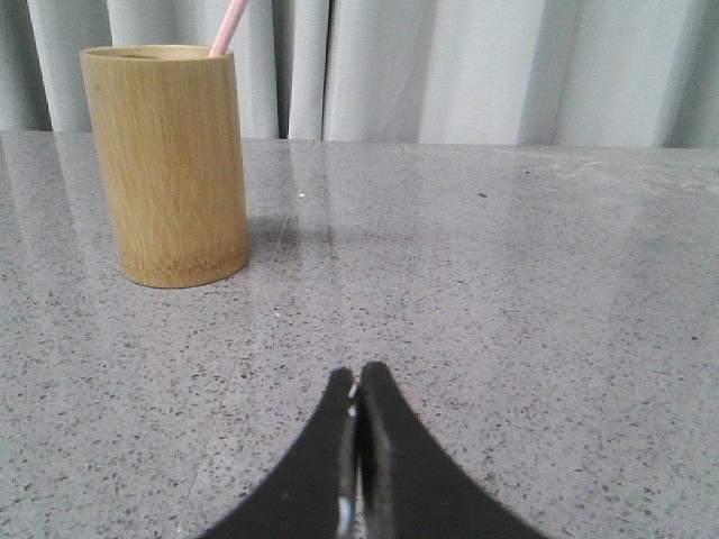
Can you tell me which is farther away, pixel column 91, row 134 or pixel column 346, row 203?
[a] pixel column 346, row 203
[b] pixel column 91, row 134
b
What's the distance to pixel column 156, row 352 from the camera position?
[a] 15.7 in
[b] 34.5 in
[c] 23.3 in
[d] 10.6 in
d
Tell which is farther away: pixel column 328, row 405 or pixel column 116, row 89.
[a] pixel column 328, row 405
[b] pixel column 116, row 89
b
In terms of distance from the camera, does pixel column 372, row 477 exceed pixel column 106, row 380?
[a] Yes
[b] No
b
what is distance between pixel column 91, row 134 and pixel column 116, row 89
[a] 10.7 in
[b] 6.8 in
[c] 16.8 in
c
